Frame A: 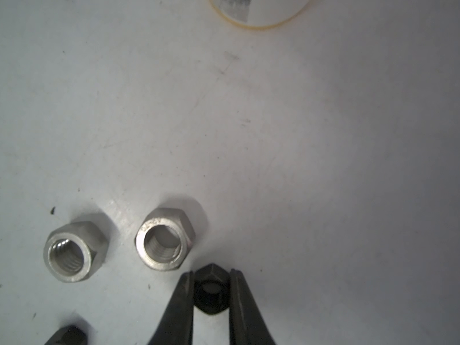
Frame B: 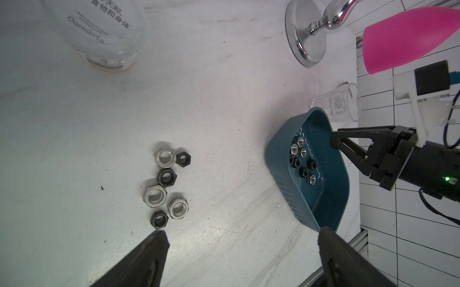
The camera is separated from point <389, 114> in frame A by 9 cm.
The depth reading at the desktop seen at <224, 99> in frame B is 27 cm.
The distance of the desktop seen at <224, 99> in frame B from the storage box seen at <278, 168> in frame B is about 15 cm.
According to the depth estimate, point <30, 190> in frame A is 9 cm from the camera.
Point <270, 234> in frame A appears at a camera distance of 9 cm.
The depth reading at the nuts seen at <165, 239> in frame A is 9 cm.
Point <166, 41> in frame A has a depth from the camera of 8 cm.
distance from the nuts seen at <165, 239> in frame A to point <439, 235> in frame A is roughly 13 cm
